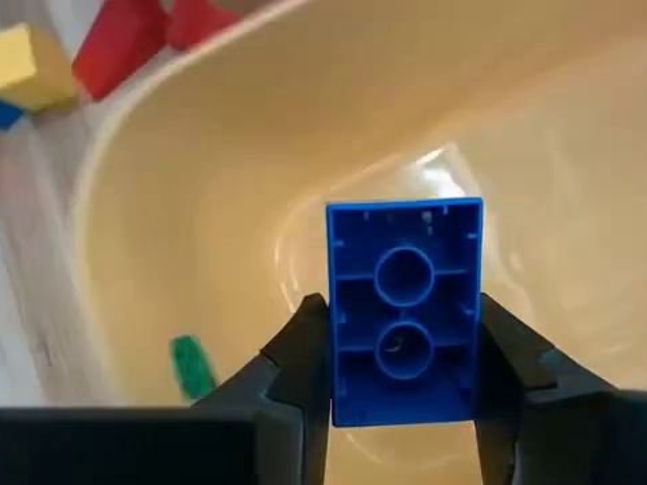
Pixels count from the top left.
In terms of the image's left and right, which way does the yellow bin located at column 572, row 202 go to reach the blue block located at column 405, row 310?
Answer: left
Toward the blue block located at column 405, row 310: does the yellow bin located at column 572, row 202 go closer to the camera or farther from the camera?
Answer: closer
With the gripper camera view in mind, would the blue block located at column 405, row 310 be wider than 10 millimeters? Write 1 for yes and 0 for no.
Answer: 1
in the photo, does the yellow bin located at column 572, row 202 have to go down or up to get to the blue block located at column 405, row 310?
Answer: down
